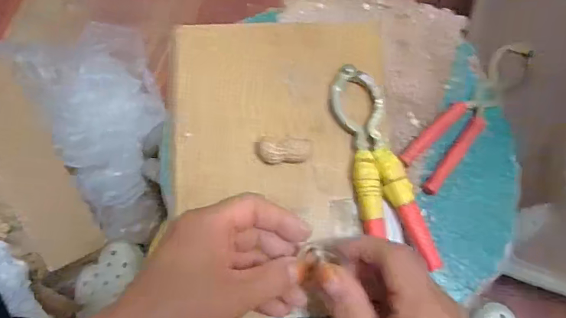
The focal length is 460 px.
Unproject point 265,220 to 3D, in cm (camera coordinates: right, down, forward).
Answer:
(-1.1, 3.9, 29.3)

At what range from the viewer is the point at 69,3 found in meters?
0.861

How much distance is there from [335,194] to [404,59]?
13.3 centimetres

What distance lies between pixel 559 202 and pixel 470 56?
18.33 inches

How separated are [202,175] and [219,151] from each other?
0.073ft

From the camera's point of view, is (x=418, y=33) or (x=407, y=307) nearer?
(x=407, y=307)

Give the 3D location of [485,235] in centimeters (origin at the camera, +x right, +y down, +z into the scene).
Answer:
(15.4, 5.8, 34.9)

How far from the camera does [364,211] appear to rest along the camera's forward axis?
0.326m

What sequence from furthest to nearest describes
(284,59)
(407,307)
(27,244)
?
(27,244) → (284,59) → (407,307)

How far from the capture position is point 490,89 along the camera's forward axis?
0.376 metres

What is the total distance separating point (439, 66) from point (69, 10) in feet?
2.415

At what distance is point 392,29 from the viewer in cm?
38.9

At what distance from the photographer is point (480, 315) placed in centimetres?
71.0

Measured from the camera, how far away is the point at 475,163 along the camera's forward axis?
36.1 centimetres

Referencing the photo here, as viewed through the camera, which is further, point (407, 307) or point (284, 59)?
point (284, 59)

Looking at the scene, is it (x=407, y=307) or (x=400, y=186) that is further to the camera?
(x=400, y=186)

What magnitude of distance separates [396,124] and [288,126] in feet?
0.292

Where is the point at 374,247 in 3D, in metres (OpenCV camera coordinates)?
(0.053, 0.051, 0.268)

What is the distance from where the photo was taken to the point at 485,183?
0.357 metres

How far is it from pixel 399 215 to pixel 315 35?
0.155 metres

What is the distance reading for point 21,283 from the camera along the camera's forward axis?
0.433m

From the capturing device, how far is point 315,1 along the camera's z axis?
0.389 m

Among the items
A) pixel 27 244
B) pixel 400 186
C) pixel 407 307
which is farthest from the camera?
pixel 27 244
